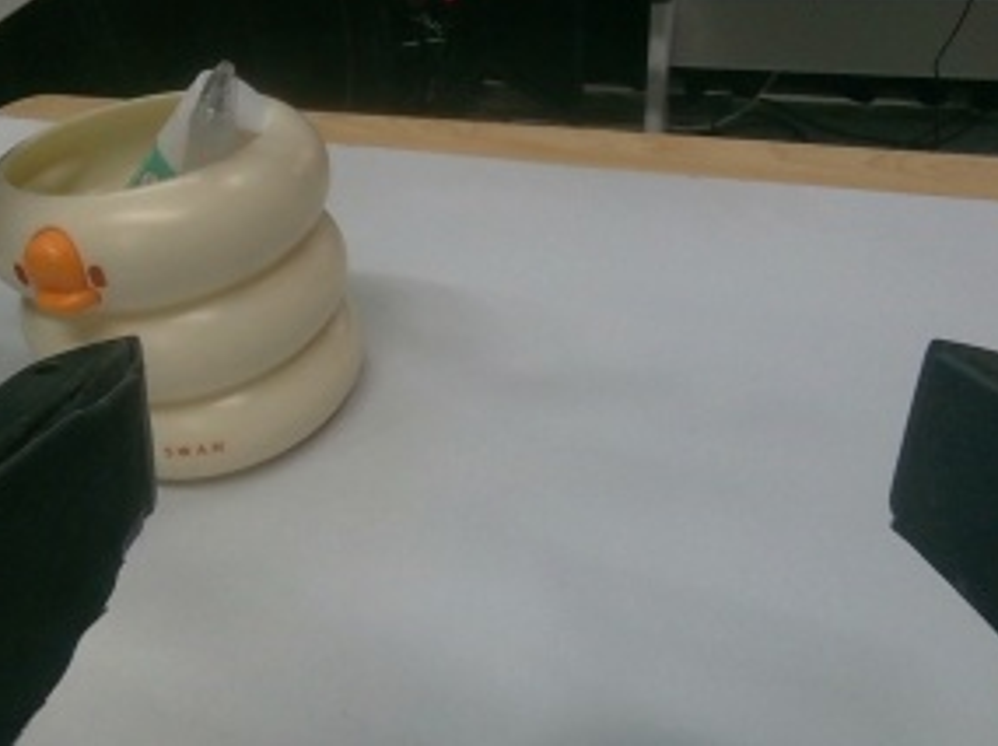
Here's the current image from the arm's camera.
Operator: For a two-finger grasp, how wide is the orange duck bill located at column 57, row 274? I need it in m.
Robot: approx. 0.021 meters
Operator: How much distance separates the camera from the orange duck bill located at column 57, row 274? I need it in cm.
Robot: approx. 18.7 centimeters
